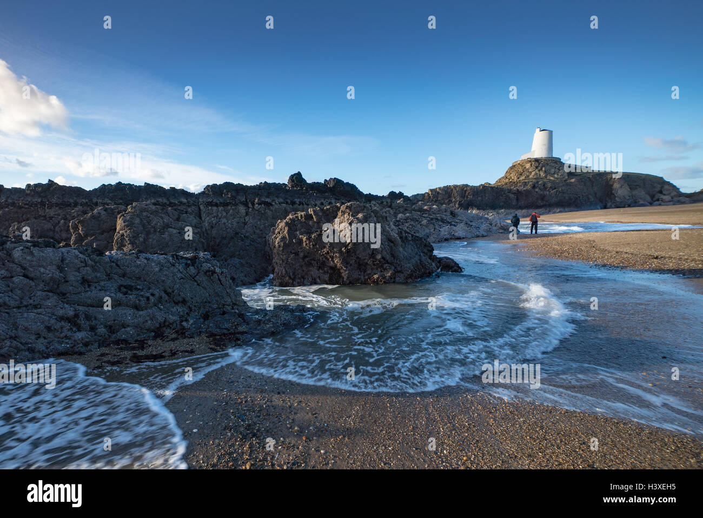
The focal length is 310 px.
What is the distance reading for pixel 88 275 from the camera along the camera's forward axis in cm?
704

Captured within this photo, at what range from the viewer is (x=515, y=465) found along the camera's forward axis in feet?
10.1

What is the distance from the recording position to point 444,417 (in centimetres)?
395

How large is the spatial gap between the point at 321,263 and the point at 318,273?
46 centimetres

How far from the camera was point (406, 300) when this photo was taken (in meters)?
10.2

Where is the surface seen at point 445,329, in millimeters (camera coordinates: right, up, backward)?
(2264, -1690, -7395)

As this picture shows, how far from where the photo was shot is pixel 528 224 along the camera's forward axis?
45156 millimetres

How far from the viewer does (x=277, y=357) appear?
6.04m

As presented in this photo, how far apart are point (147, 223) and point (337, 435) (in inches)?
511

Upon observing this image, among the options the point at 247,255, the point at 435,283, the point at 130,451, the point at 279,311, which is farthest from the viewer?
the point at 247,255

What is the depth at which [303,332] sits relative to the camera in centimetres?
737

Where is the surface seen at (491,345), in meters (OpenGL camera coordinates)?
(2.93, -1.80, -6.39)

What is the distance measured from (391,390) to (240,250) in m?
12.3

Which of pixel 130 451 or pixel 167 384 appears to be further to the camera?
pixel 167 384

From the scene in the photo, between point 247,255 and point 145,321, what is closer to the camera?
point 145,321

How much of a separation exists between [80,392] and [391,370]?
16.0ft

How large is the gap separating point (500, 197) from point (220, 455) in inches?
3047

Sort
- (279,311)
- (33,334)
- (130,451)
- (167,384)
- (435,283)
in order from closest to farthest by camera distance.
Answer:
(130,451), (167,384), (33,334), (279,311), (435,283)

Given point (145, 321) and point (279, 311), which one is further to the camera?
point (279, 311)

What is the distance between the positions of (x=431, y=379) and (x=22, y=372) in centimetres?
686

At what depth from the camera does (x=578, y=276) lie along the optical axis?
41.3ft

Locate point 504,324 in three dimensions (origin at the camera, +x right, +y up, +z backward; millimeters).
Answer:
(3761, -1618, -7543)

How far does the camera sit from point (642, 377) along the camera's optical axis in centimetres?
477
